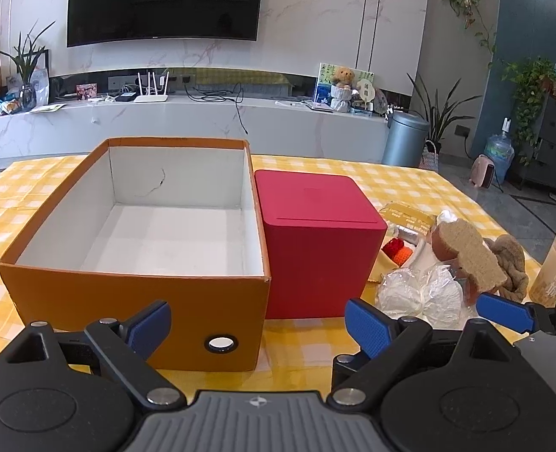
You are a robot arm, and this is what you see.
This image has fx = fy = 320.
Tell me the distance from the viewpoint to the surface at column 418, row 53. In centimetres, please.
179.0 centimetres
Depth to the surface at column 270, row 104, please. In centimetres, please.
172.7 centimetres
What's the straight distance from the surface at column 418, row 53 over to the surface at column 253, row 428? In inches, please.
92.0 inches
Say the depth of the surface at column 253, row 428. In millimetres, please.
52 millimetres
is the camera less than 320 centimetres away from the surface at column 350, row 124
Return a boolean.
true
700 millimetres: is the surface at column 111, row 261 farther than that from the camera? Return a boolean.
false
